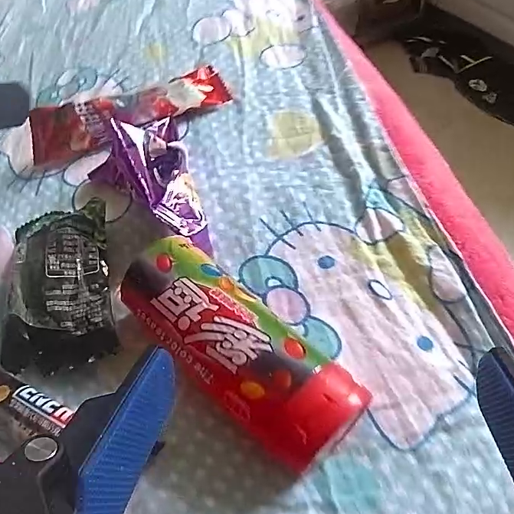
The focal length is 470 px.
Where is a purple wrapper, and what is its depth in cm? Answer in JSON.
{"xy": [144, 163], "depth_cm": 17.7}
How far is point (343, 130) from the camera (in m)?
0.238
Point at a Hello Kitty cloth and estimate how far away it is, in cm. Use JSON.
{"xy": [412, 512], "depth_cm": 12.7}
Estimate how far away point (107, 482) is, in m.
0.073
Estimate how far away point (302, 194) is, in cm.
21.2
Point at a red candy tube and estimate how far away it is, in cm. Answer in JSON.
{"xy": [293, 398], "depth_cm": 12.6}
